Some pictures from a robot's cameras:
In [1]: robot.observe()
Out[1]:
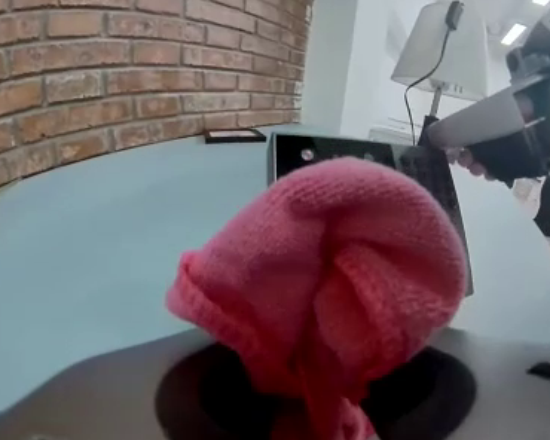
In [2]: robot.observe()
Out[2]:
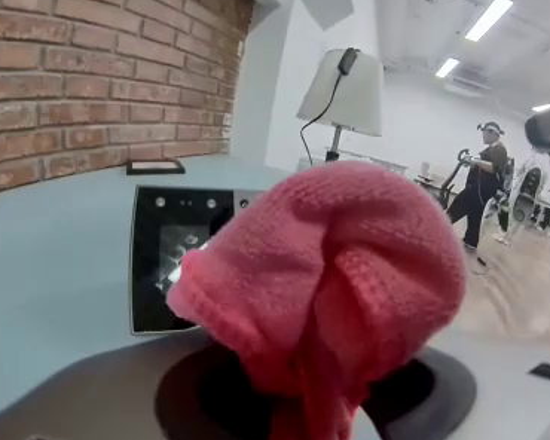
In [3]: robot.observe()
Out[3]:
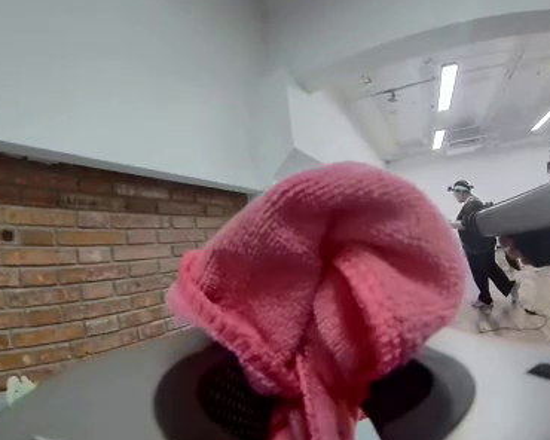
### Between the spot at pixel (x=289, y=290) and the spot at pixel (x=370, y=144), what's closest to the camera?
the spot at pixel (x=289, y=290)

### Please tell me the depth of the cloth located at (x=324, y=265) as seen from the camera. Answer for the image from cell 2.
70 millimeters

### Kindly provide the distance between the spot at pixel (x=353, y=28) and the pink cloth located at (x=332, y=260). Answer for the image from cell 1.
892 millimeters

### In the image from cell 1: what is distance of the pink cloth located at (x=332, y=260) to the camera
77 millimeters

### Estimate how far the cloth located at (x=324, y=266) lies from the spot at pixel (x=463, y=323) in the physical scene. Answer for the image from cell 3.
2708 millimeters

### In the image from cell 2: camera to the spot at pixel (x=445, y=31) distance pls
2225 millimeters

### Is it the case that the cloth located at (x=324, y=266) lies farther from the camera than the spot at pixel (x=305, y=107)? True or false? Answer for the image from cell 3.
false

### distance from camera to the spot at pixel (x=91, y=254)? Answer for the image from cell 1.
175 millimeters

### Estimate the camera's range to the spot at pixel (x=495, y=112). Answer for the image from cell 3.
2895 millimeters

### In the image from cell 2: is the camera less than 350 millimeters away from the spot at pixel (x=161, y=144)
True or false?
false

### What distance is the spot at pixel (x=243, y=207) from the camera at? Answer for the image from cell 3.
1253 millimeters

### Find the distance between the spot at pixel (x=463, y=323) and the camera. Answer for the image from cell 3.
1732 millimeters

